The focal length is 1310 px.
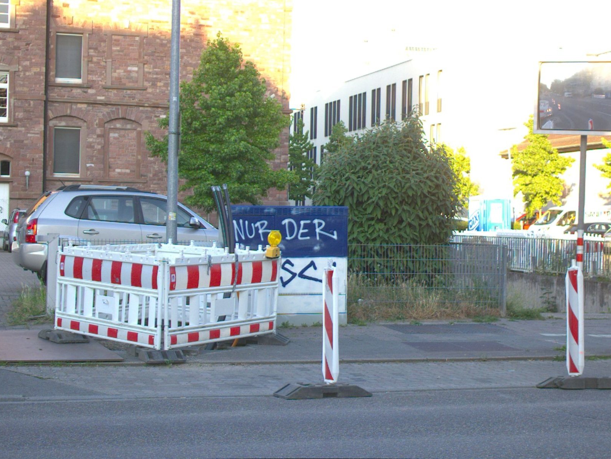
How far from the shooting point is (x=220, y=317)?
14.6 metres

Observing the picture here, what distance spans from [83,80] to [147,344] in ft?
133

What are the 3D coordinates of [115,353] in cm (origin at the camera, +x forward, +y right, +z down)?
(1372, -199, 129)

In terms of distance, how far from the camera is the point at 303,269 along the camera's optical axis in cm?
1767

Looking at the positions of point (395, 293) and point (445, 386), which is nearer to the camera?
point (445, 386)

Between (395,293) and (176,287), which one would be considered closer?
(176,287)

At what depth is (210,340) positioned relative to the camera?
15903 millimetres

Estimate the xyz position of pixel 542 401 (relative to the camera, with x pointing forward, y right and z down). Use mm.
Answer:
(11501, 2079, 1496)

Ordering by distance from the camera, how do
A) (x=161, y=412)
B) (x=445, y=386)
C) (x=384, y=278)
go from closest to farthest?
(x=161, y=412)
(x=445, y=386)
(x=384, y=278)

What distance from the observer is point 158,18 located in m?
54.2

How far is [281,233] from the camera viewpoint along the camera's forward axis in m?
15.4

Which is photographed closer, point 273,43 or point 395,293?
point 395,293

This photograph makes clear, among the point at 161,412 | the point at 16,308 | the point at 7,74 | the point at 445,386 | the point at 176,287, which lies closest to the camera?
the point at 161,412

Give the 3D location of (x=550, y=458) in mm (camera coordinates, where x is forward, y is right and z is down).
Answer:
(8369, 1566, 1448)

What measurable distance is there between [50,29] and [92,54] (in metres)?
2.07

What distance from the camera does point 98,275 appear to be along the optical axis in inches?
590

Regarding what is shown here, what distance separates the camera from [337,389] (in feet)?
39.2

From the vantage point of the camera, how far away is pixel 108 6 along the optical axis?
53.7 metres

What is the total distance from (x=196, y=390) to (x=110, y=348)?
245cm

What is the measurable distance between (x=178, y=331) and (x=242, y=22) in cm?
4237

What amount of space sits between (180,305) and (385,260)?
6964 millimetres

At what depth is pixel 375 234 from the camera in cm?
2030

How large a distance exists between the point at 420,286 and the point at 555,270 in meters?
13.4
